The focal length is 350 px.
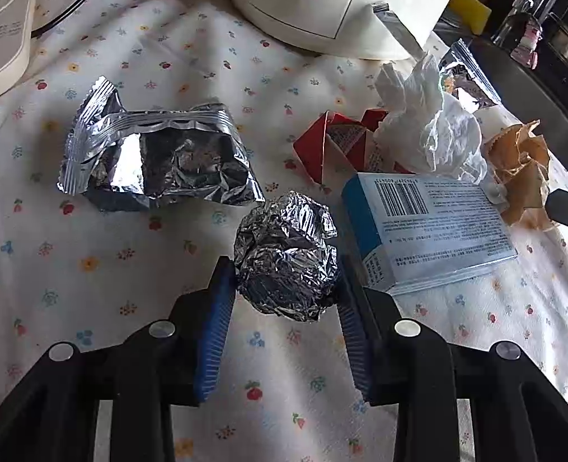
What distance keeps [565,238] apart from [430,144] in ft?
0.61

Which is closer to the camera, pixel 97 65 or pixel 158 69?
pixel 97 65

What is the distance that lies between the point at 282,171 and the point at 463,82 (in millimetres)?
166

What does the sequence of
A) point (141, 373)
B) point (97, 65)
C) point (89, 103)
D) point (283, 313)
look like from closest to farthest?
point (141, 373), point (283, 313), point (89, 103), point (97, 65)

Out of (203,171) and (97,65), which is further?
(97,65)

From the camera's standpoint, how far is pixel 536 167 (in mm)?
185

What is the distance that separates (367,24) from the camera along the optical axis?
0.23m

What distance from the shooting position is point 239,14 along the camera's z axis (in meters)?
0.25

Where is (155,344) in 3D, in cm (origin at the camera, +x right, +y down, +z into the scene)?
(-3.1, 2.8, 7.6)

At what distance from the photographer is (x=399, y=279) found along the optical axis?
0.499 feet

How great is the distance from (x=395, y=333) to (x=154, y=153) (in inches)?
4.82

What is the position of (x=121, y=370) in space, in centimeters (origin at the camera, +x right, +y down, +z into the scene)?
(-3.6, 3.2, 6.7)

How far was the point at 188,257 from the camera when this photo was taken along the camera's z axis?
0.15 m

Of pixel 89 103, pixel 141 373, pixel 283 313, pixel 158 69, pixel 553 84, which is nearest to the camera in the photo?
pixel 141 373

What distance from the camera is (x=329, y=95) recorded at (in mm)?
238

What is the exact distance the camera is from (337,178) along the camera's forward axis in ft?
0.66

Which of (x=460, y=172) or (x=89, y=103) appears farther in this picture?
(x=460, y=172)

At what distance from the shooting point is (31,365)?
106 millimetres

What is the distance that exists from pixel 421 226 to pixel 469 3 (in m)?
0.58

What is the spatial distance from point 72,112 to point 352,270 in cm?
17.2

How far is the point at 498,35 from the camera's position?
50.3 centimetres

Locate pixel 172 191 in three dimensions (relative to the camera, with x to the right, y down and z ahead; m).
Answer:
(-0.051, -0.017, 0.149)

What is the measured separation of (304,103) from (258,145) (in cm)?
5.3
